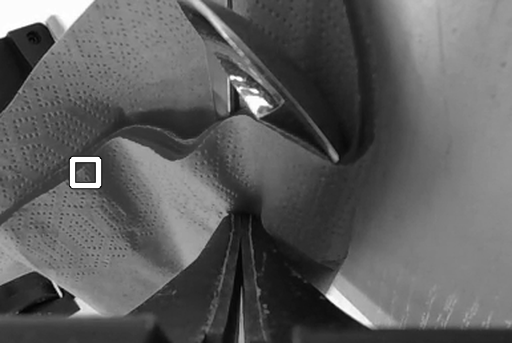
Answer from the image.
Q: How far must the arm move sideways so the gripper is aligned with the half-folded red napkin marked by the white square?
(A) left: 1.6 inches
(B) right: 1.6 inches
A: (A) left: 1.6 inches
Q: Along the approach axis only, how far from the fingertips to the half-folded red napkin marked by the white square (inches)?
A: 0.2 inches
